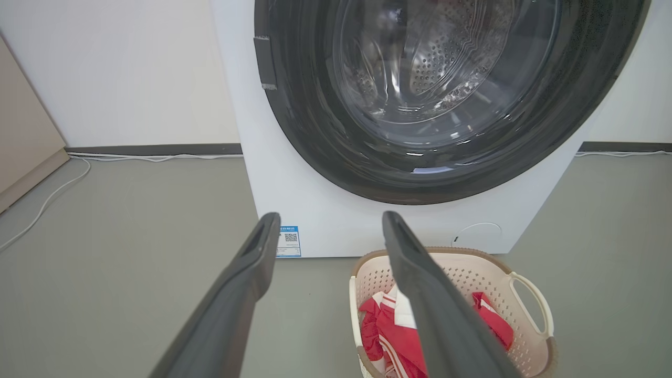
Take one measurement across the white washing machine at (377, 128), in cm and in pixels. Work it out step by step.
Physical size: about 62.3 cm
Endpoints: (238, 128), (589, 128)
Size in the image = 589 - 238 = 351 px
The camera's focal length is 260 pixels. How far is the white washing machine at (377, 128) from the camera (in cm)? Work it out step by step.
Distance = focal length * physical size / size in the image = 260 * 62.3 / 351 = 46.1 cm
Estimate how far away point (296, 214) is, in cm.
55.5
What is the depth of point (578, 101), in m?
0.375
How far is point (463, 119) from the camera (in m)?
0.455
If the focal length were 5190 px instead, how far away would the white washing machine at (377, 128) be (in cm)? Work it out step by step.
Distance = focal length * physical size / size in the image = 5190 * 62.3 / 351 = 921.2 cm
